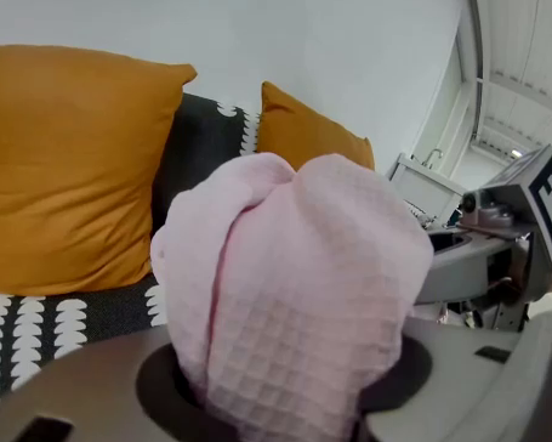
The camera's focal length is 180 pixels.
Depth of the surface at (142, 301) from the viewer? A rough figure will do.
Roughly 22 cm
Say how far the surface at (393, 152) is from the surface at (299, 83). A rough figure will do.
Roughly 70 cm
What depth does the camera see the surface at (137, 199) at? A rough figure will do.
Roughly 22 cm
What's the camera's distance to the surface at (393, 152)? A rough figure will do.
Roughly 85 cm
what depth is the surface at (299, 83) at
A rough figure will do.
Roughly 44 cm
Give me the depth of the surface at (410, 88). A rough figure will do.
Roughly 65 cm
